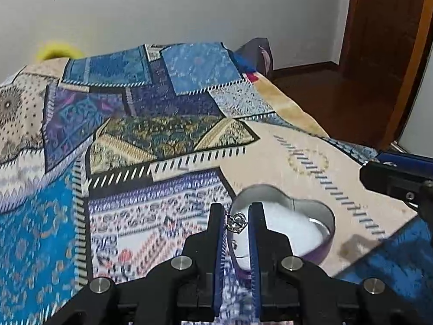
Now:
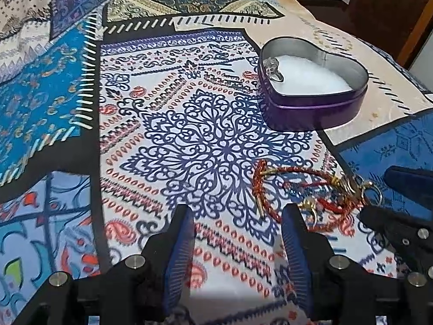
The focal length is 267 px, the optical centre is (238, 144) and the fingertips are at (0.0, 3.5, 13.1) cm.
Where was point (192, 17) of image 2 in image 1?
[168, 162]
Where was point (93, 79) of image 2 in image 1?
[85, 242]
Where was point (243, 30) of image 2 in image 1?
[218, 169]
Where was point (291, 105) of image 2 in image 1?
[254, 273]
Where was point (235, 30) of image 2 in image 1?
[210, 171]
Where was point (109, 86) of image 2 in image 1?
[100, 253]
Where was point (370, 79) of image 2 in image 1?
[343, 211]
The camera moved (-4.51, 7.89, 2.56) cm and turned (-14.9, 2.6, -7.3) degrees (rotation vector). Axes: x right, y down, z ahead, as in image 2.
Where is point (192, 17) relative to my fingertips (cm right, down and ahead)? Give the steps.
In image 1: (168, 162)
Lens distortion: too large to triangulate
Depth ~ 29.5 cm
Right of the camera ~ -5.6 cm
Down from the camera ~ -15.3 cm
Offset = (right, down, depth) - fingertips = (-5.6, -15.3, 29.5) - (0.0, 3.5, 13.1) = (-5.6, -18.8, 16.4) cm
Between the fingers? no
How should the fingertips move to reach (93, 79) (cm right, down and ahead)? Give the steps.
In image 1: (85, 242)
Lens distortion: too large to triangulate
Depth ~ 21.1 cm
Right of the camera ~ -13.1 cm
Down from the camera ~ -5.9 cm
Offset = (right, down, depth) - fingertips = (-13.1, -5.9, 21.1) - (0.0, 3.5, 13.1) = (-13.1, -9.4, 8.0) cm
Between the fingers? no
